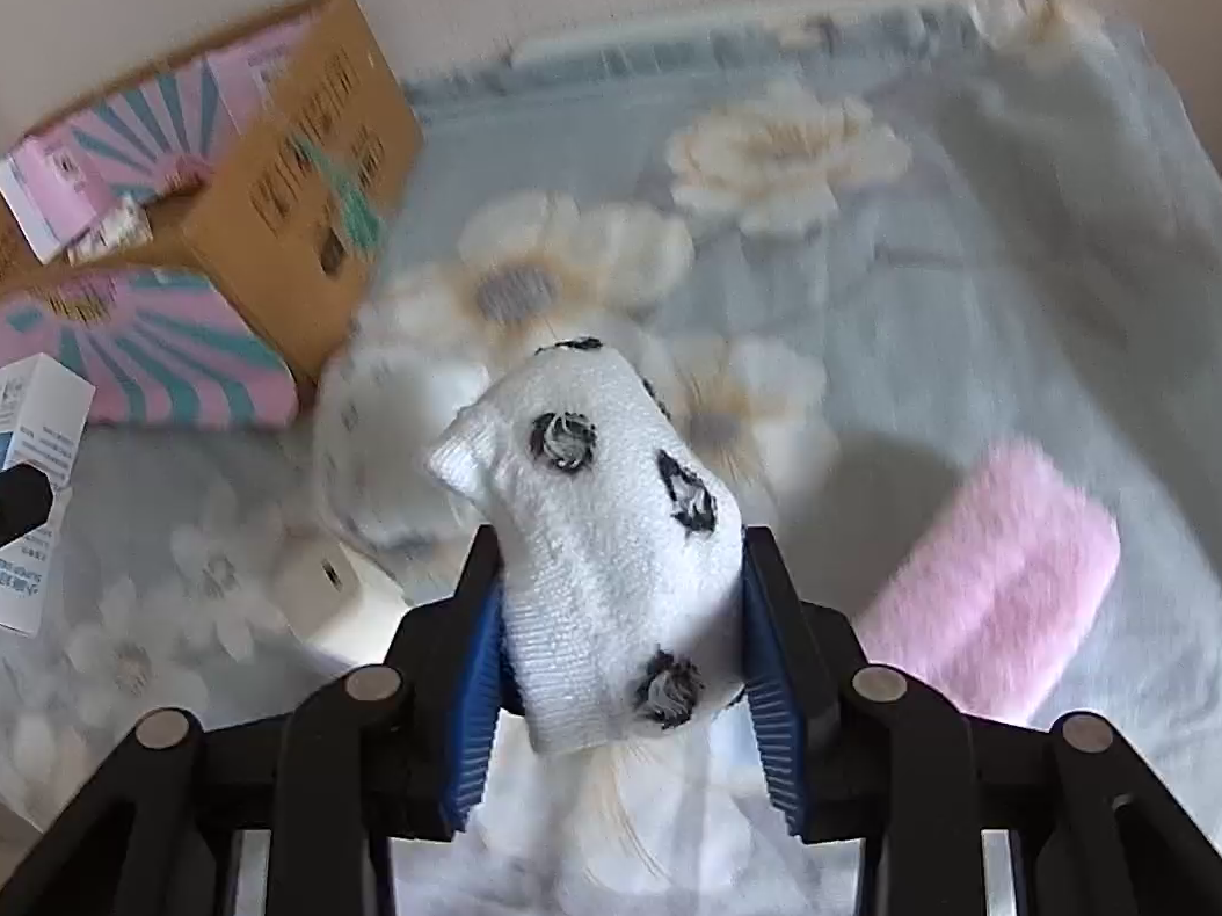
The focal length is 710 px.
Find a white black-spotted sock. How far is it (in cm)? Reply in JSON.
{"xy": [608, 542], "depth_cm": 9.8}
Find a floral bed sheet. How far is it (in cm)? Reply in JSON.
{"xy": [1025, 296], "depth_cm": 21.7}
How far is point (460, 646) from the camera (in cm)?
8.0
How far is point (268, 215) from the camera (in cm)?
22.4
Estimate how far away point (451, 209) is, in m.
0.310
